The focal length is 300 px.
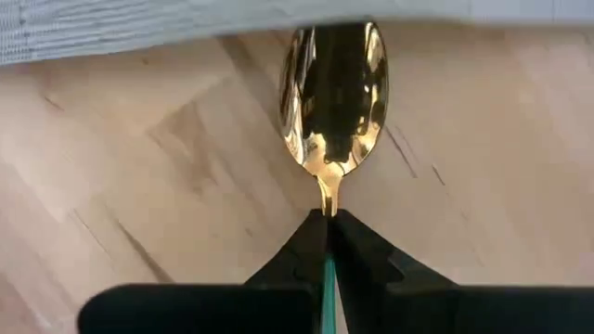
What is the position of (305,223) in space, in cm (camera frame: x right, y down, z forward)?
(0.2, 1.6, 9.2)

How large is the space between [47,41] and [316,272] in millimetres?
125

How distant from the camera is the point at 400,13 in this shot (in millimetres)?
103

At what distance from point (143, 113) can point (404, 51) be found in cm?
9.8

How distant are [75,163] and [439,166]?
0.137 m

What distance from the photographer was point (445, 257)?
11.4 centimetres

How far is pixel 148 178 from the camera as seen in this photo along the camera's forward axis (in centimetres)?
11.3

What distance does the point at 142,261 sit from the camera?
11.6cm

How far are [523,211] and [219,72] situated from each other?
0.125m

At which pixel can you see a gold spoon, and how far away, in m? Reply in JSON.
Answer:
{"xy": [335, 93], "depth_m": 0.099}

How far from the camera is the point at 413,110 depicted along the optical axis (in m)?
0.109

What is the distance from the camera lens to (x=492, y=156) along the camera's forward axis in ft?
0.363

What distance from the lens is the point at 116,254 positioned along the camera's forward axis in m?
0.116

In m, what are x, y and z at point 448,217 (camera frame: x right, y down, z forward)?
(0.057, 0.018, 0.113)

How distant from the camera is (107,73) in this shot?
0.110m
